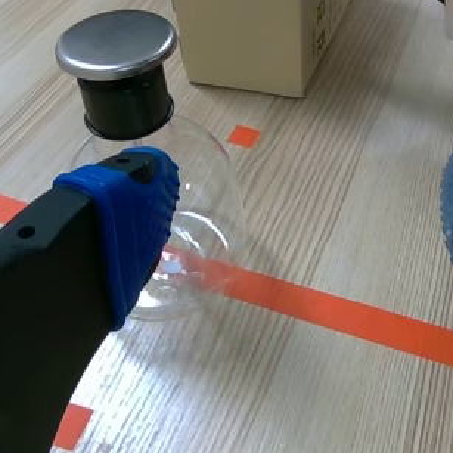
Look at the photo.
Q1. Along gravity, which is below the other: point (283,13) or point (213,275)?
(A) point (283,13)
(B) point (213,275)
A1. (B)

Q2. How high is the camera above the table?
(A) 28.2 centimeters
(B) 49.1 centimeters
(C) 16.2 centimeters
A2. (A)

